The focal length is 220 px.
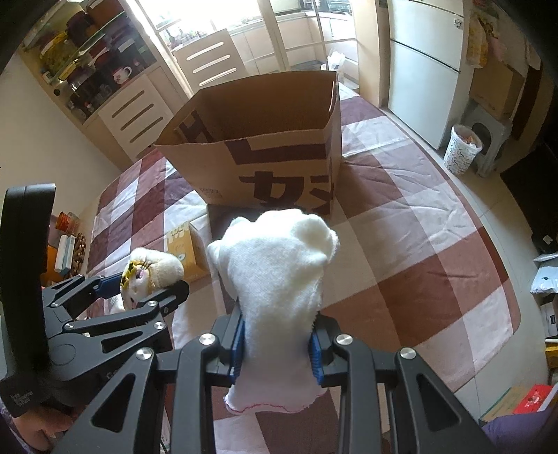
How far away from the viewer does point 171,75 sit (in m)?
0.812

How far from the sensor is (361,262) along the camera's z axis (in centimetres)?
27.4

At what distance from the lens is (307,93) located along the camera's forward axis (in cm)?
25.3

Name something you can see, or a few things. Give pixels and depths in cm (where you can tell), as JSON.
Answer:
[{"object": "plush toy", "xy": [150, 272], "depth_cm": 14.9}, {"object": "table", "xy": [418, 244], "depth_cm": 26.0}, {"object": "white sock", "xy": [279, 279], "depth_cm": 9.6}, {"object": "patterned bin", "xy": [462, 151]}, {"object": "fridge", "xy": [425, 70]}, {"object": "box", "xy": [257, 139], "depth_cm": 18.3}]

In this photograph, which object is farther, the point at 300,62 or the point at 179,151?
the point at 300,62

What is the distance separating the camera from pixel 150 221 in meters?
0.416

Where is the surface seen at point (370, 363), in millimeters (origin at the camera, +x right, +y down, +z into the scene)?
(34, 43, 61)

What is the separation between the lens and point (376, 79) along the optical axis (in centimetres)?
119.0

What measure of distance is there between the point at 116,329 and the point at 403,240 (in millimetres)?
335

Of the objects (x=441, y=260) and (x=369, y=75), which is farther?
(x=369, y=75)

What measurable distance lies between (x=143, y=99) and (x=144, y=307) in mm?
1245

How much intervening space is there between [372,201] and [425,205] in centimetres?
9.5

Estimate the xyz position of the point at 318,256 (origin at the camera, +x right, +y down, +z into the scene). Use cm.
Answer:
(2.2, 0.7, 10.2)

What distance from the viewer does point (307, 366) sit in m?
0.089

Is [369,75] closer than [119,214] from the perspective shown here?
No

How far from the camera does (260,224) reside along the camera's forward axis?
0.114 metres

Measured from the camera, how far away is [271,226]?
0.110 m

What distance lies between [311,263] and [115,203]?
0.643 meters
